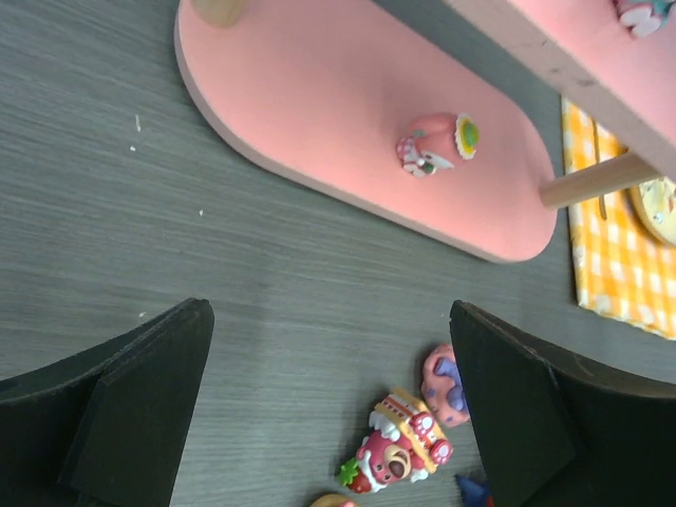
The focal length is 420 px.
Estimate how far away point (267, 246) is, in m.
0.29
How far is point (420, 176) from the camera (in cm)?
33.8
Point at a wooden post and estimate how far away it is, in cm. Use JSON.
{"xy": [623, 171], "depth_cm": 36.2}
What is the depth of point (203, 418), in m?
0.25
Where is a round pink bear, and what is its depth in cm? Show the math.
Pixel: (442, 385)
Edges: (432, 352), (452, 427)
Apparent size = √((452 − 432)² + (427 − 352)²) = 78 px
Physical size ≈ 5.8 cm
Depth = focal length × physical size ÷ apparent size = 420 × 5.8 ÷ 78 = 31.2 cm
